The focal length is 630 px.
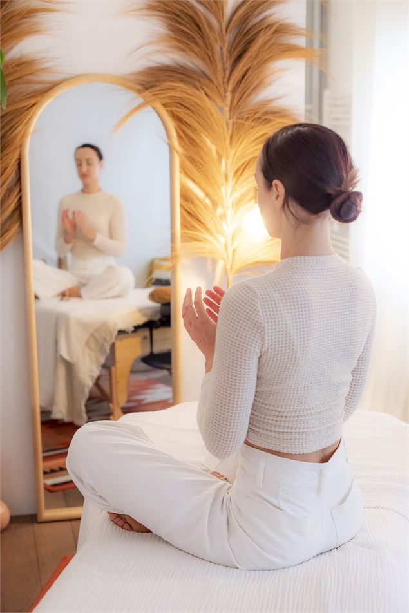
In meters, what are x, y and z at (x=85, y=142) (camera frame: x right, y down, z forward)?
(-0.44, -0.61, 2.32)

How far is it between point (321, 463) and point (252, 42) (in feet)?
5.46

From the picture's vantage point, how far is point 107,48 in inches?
90.2

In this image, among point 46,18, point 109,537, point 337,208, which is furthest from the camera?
point 46,18

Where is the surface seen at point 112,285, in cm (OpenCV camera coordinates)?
(-36, -8, 243)

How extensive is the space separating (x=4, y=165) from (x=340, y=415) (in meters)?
1.56

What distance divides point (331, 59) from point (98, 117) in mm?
1003

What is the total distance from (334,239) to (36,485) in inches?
63.9

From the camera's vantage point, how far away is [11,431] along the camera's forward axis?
2486 millimetres

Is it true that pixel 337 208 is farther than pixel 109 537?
No

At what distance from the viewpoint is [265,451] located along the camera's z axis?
4.23 feet

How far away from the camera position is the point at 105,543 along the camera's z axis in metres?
1.34

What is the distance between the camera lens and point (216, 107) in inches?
93.6

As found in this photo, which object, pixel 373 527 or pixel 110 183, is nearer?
pixel 373 527

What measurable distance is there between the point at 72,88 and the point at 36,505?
1.63 m

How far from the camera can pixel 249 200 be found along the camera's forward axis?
2.42 m

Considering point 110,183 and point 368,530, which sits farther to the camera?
point 110,183

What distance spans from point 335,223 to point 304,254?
163 cm

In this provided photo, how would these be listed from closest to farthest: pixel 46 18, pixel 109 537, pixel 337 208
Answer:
1. pixel 337 208
2. pixel 109 537
3. pixel 46 18

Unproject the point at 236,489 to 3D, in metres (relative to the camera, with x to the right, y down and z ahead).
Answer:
(0.07, 0.38, 1.31)

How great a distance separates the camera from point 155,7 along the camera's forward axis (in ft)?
7.46

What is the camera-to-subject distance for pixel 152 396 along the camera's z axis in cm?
255

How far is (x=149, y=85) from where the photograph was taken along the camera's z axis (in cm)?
232
